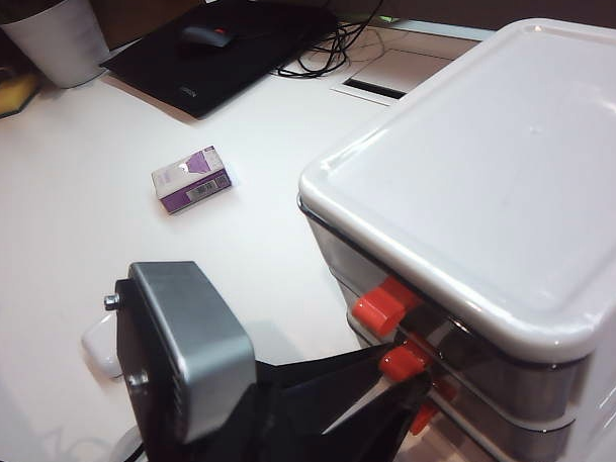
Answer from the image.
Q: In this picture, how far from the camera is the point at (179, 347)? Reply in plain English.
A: In this image, the depth of the point at (179, 347) is roughly 128 millimeters.
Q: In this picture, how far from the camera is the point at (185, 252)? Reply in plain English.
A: In this image, the depth of the point at (185, 252) is roughly 444 millimeters.
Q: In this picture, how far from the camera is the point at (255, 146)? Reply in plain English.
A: In this image, the depth of the point at (255, 146) is roughly 546 millimeters.
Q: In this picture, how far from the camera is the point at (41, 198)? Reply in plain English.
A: In this image, the depth of the point at (41, 198) is roughly 596 millimeters.
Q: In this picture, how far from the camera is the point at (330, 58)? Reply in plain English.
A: In this image, the depth of the point at (330, 58) is roughly 655 millimeters.
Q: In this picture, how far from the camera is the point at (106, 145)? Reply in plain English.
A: In this image, the depth of the point at (106, 145) is roughly 654 millimeters.
